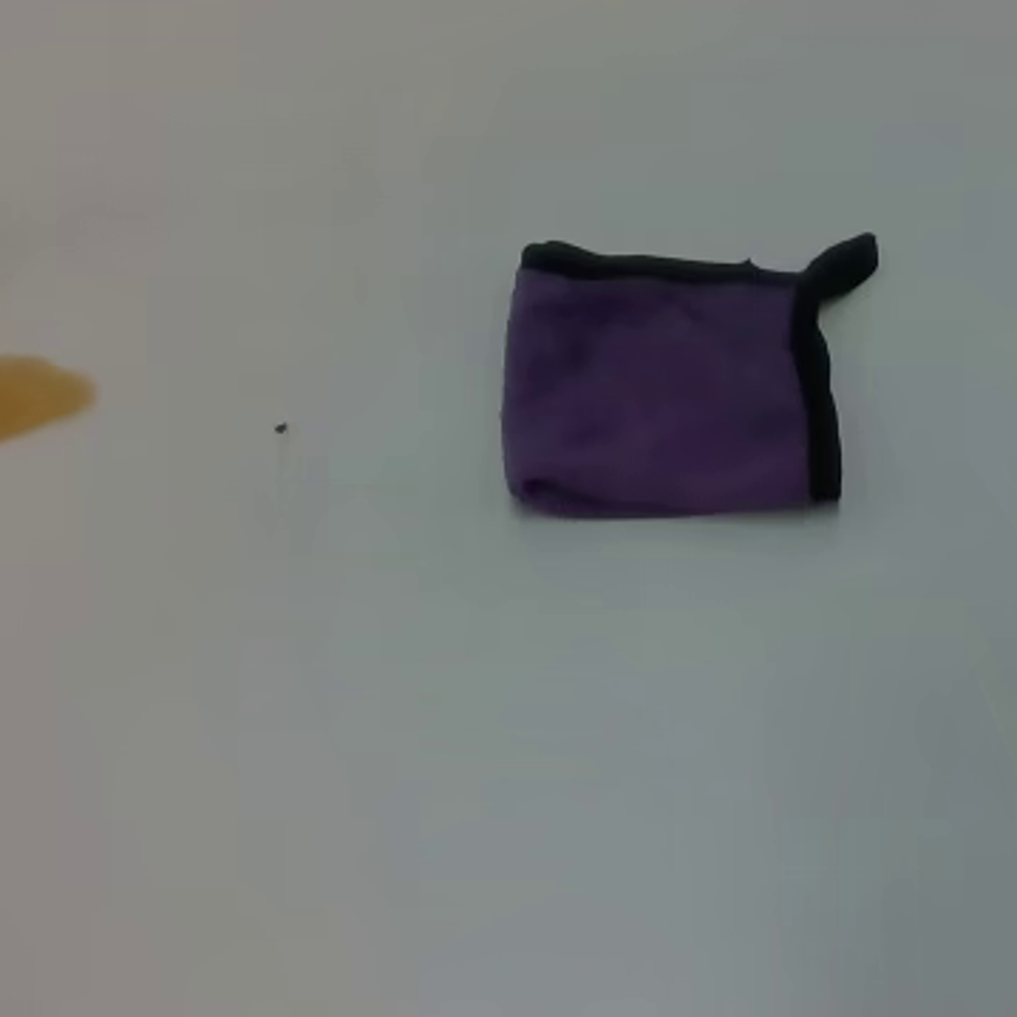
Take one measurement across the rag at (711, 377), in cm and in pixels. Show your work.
True size ≈ 11.0 cm
Edge pixels: (504, 381), (827, 375)
Size in the image = √((827 - 504)² + (381 - 375)²) = 323 px
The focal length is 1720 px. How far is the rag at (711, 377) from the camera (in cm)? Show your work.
Distance = focal length · true size / size in the image = 1720 · 11.0 / 323 = 58.6 cm
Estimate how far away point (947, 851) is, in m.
0.51
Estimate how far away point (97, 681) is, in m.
0.54
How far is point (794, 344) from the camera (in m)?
0.60
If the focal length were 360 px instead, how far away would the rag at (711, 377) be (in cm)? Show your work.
Distance = focal length · true size / size in the image = 360 · 11.0 / 323 = 12.3 cm
